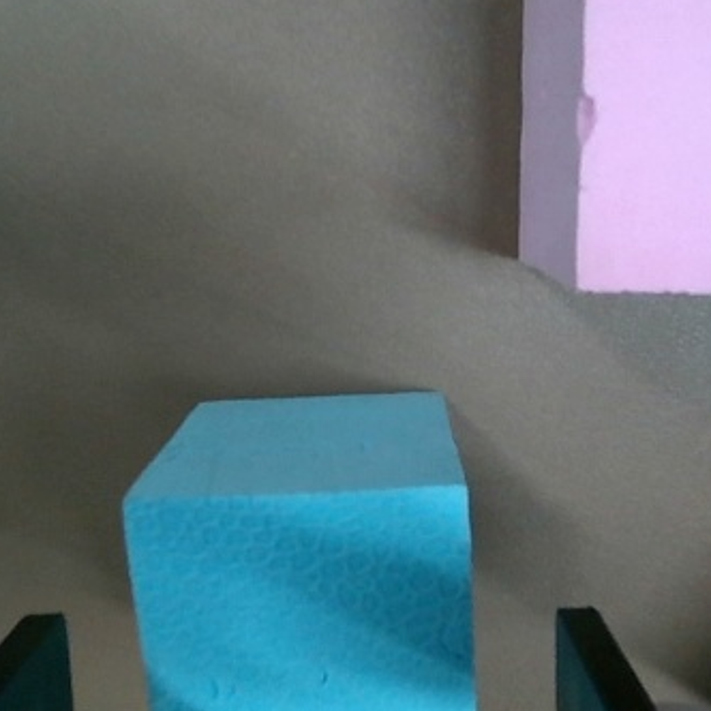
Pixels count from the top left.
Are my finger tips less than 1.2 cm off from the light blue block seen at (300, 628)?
no

